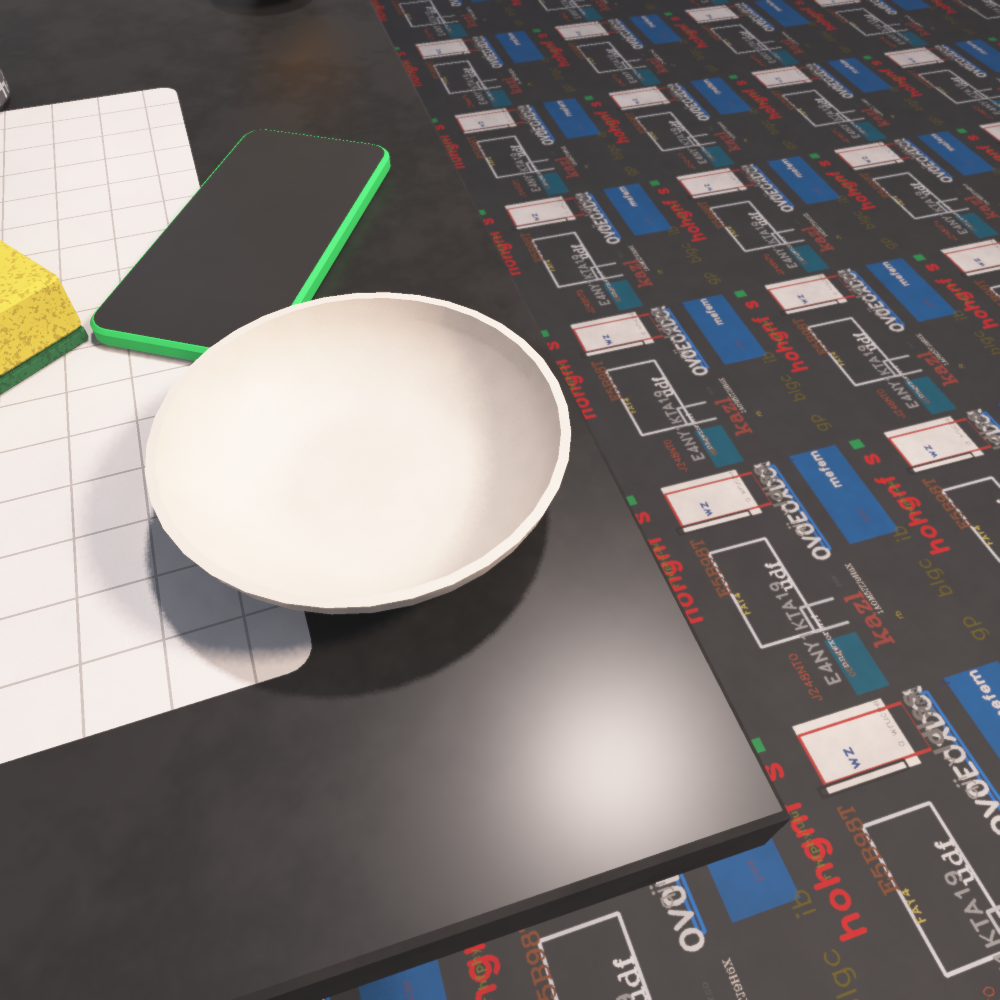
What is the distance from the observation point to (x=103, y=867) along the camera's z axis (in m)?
0.196

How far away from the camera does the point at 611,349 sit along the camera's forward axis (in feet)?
4.616

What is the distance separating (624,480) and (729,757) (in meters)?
1.025

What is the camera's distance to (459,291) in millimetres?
333

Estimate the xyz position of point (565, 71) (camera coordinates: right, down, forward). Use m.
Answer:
(0.167, -1.093, 2.043)

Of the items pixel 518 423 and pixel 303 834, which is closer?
pixel 303 834

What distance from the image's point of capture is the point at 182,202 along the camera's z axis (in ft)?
1.213

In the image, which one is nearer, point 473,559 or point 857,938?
point 473,559

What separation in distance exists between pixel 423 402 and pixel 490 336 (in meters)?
0.034

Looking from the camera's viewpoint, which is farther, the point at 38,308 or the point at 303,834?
the point at 38,308

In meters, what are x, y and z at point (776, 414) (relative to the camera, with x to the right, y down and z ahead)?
(0.454, -0.140, 1.315)

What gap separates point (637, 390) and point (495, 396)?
1.105m

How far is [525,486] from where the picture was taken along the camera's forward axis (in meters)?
0.251

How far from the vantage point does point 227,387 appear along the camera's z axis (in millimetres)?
267

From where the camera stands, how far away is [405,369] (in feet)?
0.943

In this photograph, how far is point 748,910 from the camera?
0.864 m

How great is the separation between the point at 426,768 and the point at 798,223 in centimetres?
169.2
